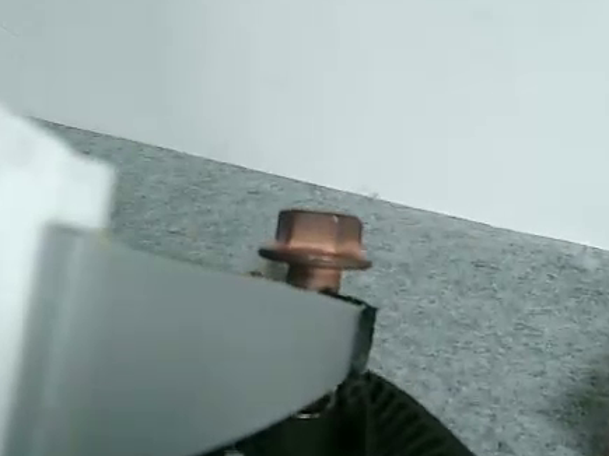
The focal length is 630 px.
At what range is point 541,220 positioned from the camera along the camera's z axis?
428mm

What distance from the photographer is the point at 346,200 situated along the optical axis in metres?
0.47

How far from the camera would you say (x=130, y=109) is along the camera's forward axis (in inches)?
22.06

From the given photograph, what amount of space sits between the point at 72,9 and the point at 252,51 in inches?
6.84

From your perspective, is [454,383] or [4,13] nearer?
[454,383]

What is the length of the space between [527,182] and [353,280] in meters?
0.15

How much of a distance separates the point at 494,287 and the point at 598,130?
4.80 inches

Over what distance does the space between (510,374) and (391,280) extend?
97mm

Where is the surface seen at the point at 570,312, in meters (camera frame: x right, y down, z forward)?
(0.149, 0.047, 0.347)

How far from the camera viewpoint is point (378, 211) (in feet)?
1.50

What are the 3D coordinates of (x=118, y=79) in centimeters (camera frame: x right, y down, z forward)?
(-15.9, -12.7, 55.3)

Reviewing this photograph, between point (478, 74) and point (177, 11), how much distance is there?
9.38 inches

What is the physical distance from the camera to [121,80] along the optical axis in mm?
552

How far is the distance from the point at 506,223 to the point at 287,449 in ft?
1.20

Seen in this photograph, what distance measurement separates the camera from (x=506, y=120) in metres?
0.41

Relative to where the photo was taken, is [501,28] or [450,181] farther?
[450,181]

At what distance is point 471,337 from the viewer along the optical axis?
324mm

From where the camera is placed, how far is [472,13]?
0.40 metres

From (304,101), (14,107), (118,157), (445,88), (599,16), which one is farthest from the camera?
(14,107)

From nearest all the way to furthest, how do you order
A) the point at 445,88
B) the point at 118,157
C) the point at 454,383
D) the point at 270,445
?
the point at 270,445
the point at 454,383
the point at 445,88
the point at 118,157

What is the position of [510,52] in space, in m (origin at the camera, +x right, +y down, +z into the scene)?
(0.130, -0.111, 0.399)

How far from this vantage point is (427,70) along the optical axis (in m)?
0.43

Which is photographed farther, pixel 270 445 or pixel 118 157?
pixel 118 157
